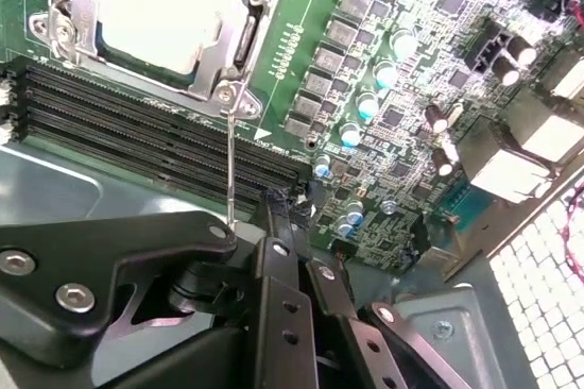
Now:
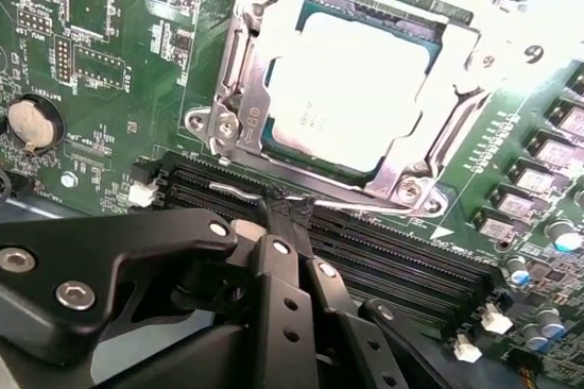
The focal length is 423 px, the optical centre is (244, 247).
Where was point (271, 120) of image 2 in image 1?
[99, 24]
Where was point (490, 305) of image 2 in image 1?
[302, 196]
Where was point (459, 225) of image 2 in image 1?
[274, 127]
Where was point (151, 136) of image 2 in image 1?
[2, 40]
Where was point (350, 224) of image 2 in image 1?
[186, 126]
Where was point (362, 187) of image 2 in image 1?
[186, 90]
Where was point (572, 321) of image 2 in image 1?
[373, 212]
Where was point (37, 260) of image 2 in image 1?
on the gripper
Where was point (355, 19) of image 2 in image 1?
out of view
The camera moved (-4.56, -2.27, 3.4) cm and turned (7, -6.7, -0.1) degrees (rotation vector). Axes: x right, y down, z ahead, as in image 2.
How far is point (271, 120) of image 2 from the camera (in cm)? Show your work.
Match in image 1: (99, 24)
Lens distortion: small
Without the rotation = (99, 24) rotated by (-7, 6.7, 0.1) degrees = (159, 92)
Disparity in x = 159 − 271 = -112 px
Pixels from centre = 159 − 244 = -85 px
Depth = (focal length × move right − pixels from centre × move ahead) / disparity = (423 × (-4.56) − (-85) × 3.4) / (-112) = (-1928.88 − (-289)) / (-112) = -1639.88 / (-112) = 14.6 cm
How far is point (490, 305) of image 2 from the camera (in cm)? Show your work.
Match in image 1: (302, 196)
Lens distortion: small
Without the rotation = (302, 196) rotated by (-7, 6.7, 0.1) degrees = (353, 248)
Disparity in x = 353 − 490 = -137 px
Pixels from centre = 353 − 244 = 109 px
Depth = (focal length × move right − pixels from centre × move ahead) / disparity = (423 × (-4.56) − 109 × 3.4) / (-137) = (-1928.88 − 370.6) / (-137) = -2299.48 / (-137) = 16.8 cm
